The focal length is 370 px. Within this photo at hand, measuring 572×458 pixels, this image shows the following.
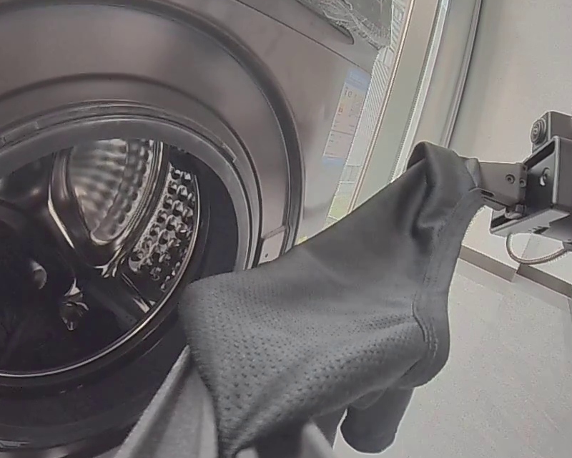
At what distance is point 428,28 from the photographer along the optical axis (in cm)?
177.3

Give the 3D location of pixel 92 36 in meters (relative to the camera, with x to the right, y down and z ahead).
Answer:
(-0.109, -0.108, 0.174)

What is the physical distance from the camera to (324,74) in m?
0.347

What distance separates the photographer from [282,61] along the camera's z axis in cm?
29.3

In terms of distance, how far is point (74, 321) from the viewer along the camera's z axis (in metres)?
0.527

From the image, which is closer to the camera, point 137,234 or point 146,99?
point 146,99

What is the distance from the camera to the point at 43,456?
0.305 metres

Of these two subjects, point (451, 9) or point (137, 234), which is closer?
point (137, 234)

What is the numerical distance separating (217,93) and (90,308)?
0.442 m

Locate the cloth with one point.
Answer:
[333, 313]

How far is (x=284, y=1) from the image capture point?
0.854ft

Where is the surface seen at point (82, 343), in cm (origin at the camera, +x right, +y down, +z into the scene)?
(-26.5, 16.6, 45.7)

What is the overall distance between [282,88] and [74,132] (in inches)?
7.26

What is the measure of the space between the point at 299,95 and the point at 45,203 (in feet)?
1.291

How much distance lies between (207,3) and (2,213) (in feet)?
1.377

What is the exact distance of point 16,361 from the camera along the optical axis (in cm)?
37.7

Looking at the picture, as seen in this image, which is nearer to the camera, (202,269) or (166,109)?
(166,109)

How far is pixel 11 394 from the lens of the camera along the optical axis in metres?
0.296
